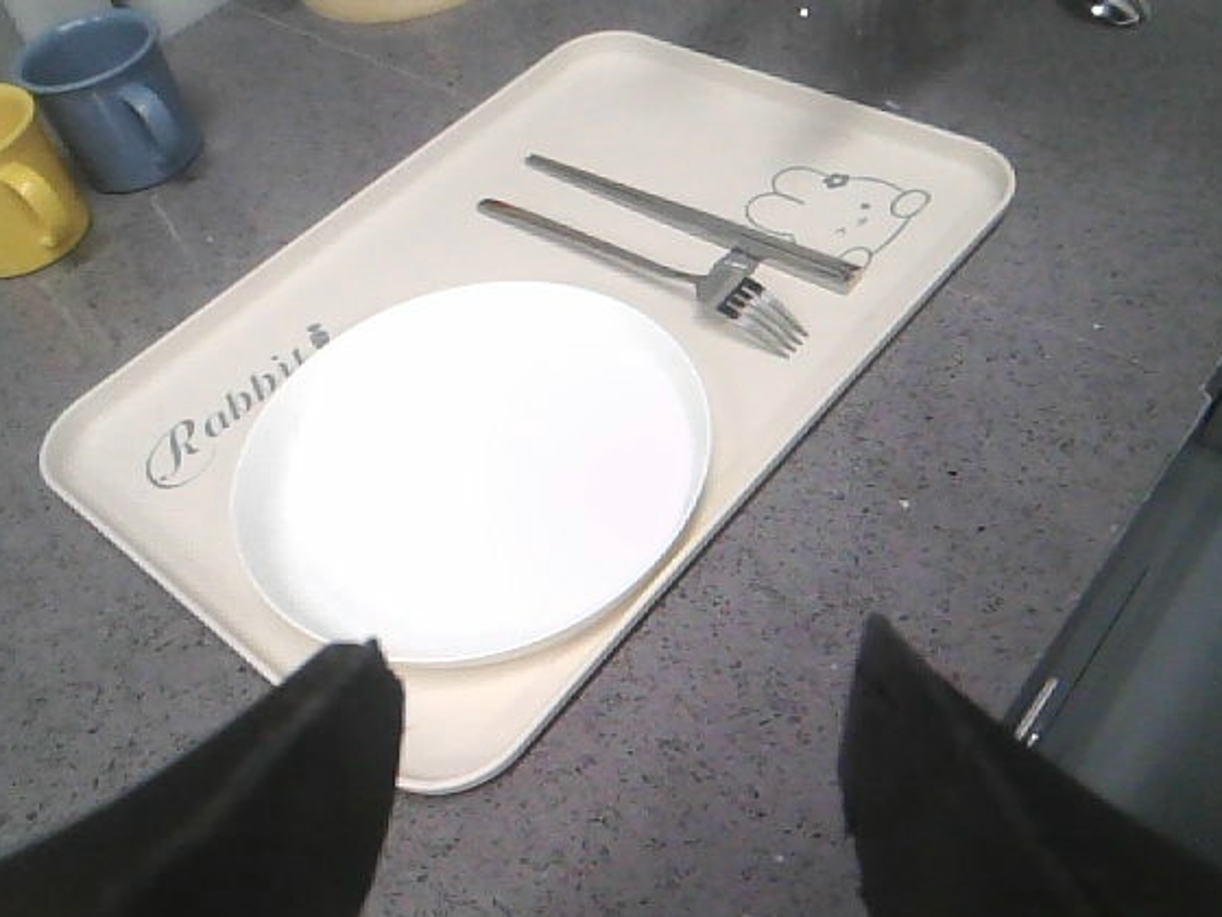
What would you say the width of the white plate is in centimeters?
18.0 cm

Report the depth value at the fork. [centimeters]
44.5 cm

